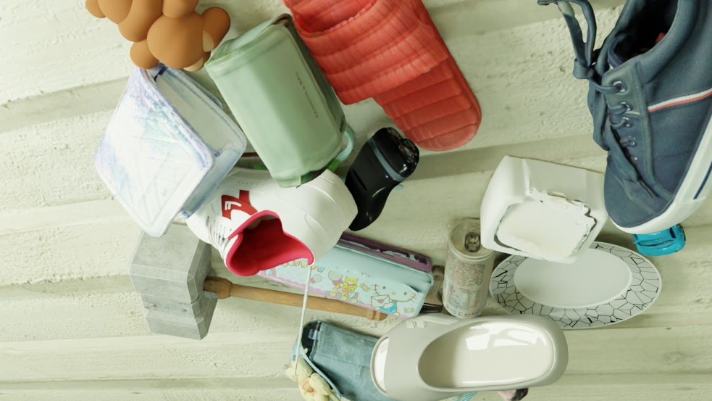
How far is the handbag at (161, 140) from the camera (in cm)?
67.1
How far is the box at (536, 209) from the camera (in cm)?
65.8
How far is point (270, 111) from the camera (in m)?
0.525
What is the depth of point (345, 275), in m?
0.772
